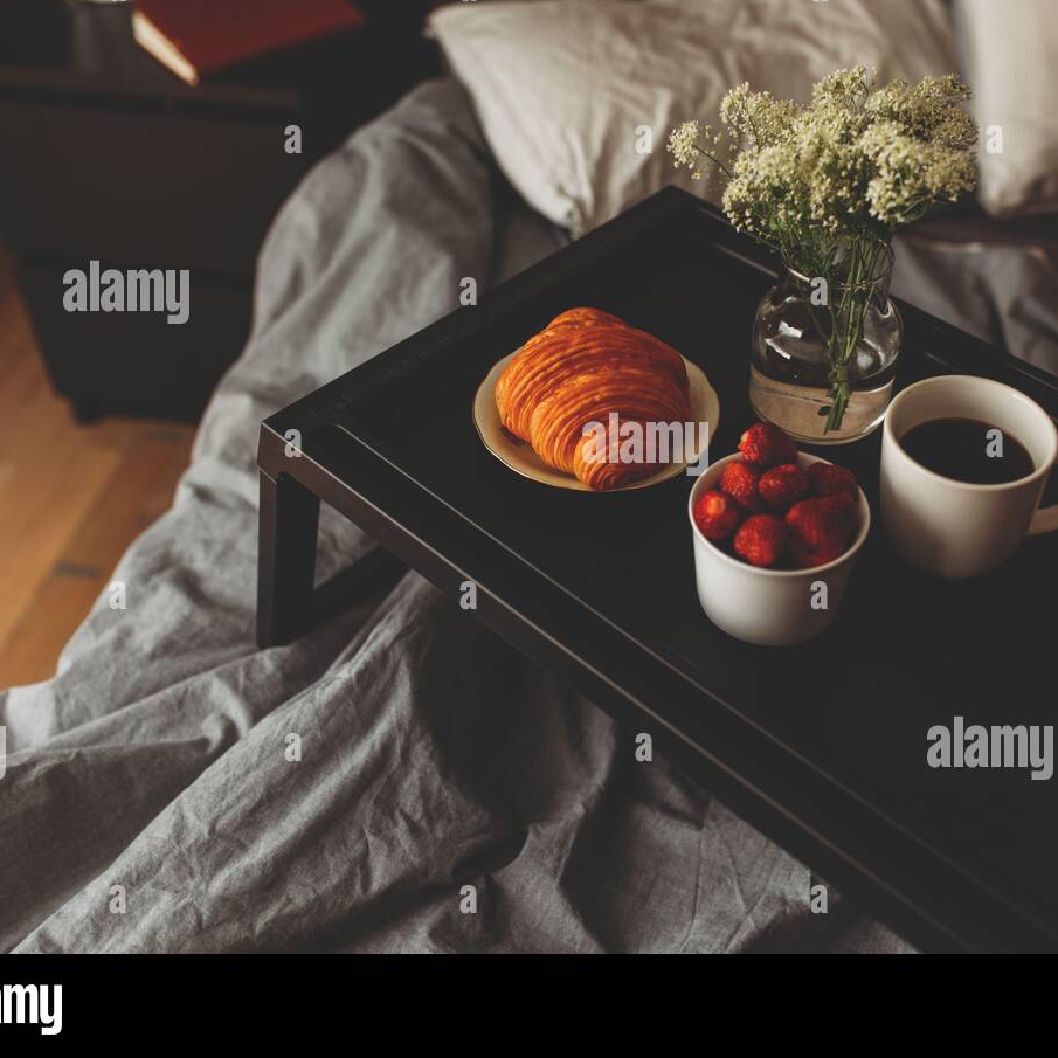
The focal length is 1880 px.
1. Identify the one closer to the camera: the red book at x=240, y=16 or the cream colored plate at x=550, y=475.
cream colored plate
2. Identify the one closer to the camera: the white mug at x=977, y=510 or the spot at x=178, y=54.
white mug at x=977, y=510
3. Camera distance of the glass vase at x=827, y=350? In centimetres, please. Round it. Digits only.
122
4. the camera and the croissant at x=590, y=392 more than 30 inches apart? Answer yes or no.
yes
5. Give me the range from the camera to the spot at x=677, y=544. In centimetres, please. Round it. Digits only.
120
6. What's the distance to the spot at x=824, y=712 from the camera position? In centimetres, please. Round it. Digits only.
112
